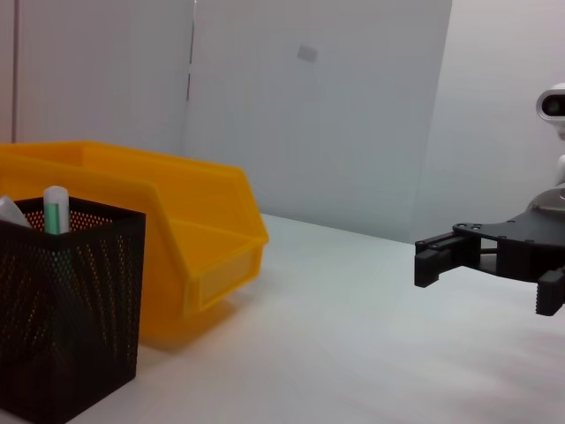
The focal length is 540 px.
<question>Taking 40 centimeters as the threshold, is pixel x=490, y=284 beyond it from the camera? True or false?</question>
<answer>true</answer>
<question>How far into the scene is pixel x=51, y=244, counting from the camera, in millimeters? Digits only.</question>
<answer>268</answer>
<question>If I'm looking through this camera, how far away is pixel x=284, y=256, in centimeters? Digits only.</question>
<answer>65.9</answer>
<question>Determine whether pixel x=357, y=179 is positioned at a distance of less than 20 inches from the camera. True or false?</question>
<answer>false</answer>
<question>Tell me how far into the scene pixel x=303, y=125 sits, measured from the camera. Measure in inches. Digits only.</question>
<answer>33.5</answer>
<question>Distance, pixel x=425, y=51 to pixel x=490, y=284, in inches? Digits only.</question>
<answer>13.7</answer>
